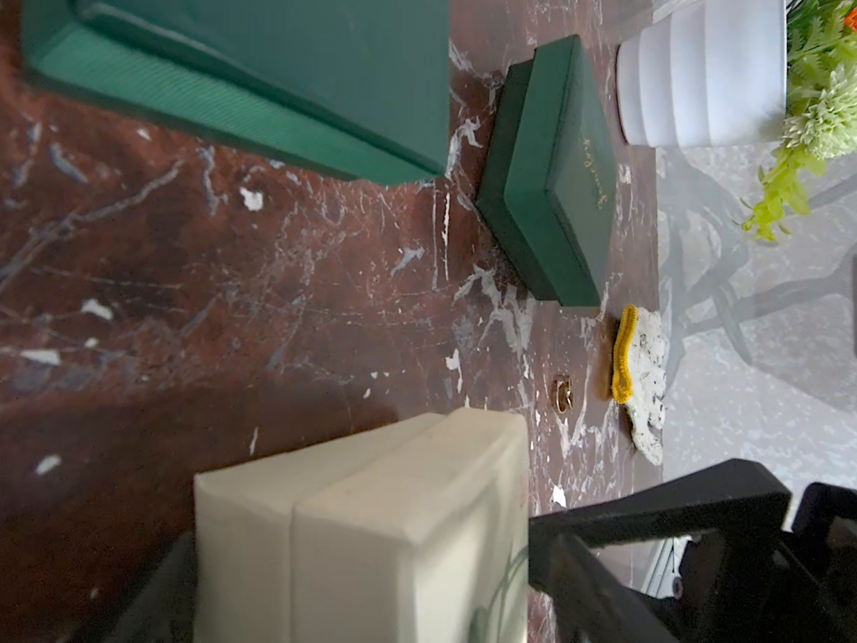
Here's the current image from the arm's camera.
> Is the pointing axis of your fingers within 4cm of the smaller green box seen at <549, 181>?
no
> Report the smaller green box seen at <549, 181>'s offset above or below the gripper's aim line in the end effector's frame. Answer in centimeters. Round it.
up: 4cm
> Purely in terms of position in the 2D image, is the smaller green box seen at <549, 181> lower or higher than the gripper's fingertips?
higher
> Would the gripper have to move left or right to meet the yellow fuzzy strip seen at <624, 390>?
right
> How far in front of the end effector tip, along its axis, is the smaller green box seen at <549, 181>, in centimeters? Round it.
approx. 12cm
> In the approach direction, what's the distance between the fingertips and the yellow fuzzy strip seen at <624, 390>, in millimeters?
approx. 250mm
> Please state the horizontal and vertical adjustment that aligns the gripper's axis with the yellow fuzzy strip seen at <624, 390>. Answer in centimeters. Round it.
right: 20cm; down: 15cm
